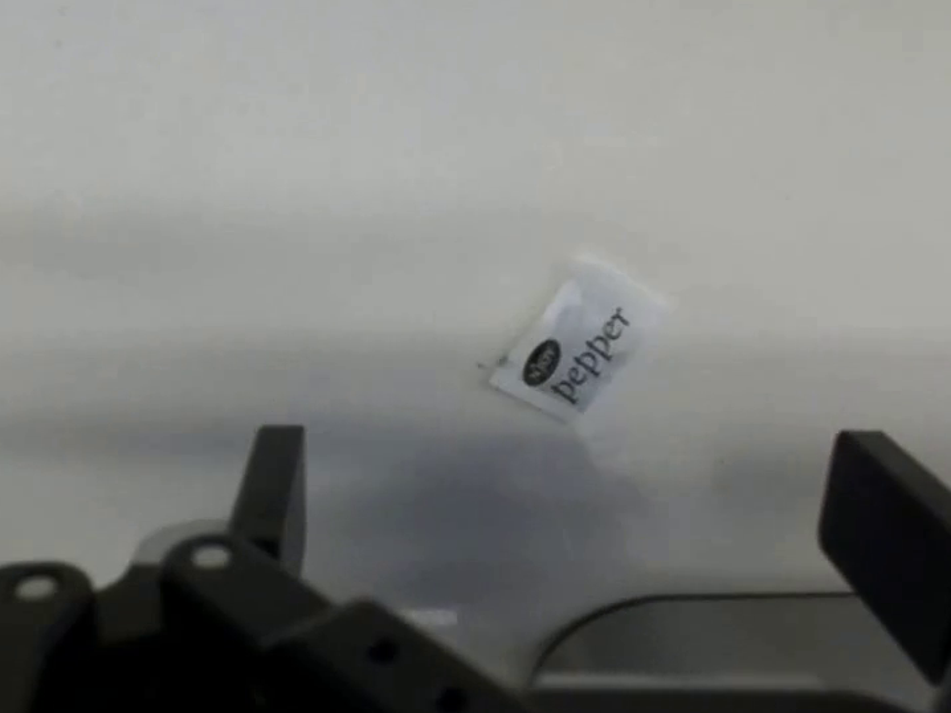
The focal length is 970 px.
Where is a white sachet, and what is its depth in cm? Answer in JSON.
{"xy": [586, 341], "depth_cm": 22.5}
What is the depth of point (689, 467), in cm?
24.8
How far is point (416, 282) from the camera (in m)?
0.214
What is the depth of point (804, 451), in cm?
24.9
